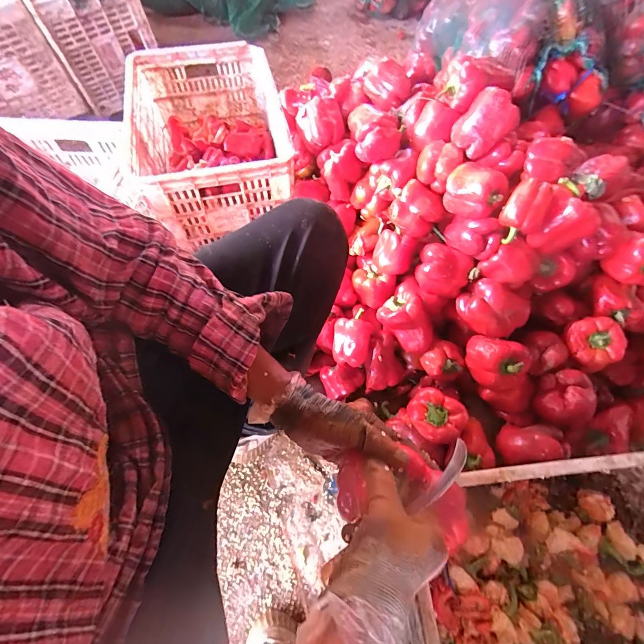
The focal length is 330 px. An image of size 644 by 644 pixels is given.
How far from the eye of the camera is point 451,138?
2.117ft

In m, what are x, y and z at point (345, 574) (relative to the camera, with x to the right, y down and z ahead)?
(0.017, 0.186, 0.246)

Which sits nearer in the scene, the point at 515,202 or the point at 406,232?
the point at 515,202

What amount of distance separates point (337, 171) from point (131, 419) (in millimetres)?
649

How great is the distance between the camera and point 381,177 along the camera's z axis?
0.700m

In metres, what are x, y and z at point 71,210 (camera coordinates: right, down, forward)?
(-0.213, -0.094, 0.284)

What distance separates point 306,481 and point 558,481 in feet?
1.680

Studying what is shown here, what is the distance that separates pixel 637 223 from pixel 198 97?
1157mm

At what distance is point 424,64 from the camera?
2.906 feet

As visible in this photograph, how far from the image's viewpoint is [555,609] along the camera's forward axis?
20.93 inches

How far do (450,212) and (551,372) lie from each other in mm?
361

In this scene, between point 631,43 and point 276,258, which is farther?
point 631,43

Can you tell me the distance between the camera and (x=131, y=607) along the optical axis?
0.855 ft

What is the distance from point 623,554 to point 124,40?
184.1cm

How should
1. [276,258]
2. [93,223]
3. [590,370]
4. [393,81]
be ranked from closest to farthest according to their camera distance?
1. [93,223]
2. [276,258]
3. [590,370]
4. [393,81]

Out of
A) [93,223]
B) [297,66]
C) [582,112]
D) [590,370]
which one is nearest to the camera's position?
[93,223]

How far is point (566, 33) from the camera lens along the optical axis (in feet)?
2.676

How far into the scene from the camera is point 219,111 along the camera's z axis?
3.347 feet

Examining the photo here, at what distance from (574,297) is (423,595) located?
2.090ft

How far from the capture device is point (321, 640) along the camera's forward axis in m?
0.227

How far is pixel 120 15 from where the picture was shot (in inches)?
41.55

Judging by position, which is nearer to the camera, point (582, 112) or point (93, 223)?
point (93, 223)

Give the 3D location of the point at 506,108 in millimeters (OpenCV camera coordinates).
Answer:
(327, -377, 592)
